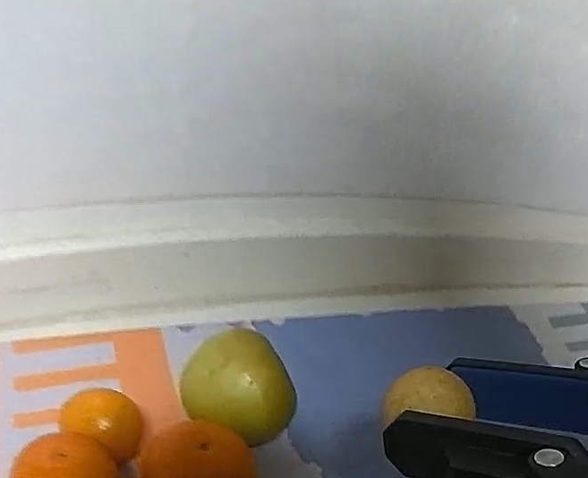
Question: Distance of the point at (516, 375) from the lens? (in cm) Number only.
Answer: 15.4

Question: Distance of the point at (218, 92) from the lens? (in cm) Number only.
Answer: 28.3

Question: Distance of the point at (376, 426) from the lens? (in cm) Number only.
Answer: 24.7

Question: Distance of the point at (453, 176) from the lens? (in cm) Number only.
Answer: 36.5

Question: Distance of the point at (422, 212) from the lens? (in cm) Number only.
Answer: 36.4

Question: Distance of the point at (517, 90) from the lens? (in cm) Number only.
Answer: 34.9

